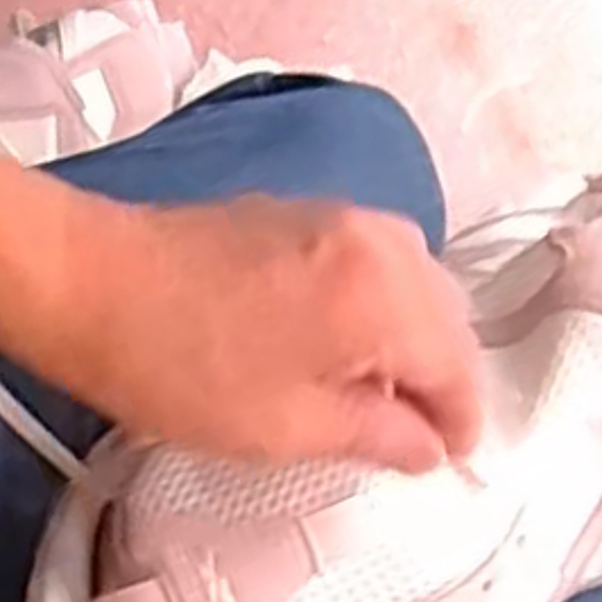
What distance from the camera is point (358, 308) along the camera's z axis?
12.03 inches

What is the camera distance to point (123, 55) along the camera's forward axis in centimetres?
72.5

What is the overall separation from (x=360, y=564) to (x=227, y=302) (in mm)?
121

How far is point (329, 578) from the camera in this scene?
0.38 meters

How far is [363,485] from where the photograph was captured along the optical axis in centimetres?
38.6

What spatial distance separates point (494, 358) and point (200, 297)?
0.17m

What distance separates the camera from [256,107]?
0.48 metres

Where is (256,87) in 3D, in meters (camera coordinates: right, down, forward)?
(-0.016, -0.076, 0.484)

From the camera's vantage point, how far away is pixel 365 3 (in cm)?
98.0

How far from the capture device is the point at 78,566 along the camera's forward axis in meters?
0.43

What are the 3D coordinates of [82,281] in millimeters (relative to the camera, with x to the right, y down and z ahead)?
(-46, -4, 287)

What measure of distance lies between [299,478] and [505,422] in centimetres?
6.5

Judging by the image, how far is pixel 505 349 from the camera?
436 millimetres

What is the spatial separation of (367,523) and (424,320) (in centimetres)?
8.7

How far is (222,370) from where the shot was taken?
0.30m

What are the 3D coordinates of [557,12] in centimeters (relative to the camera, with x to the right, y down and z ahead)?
(18.2, -20.5, 97.5)

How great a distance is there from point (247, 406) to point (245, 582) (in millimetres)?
90
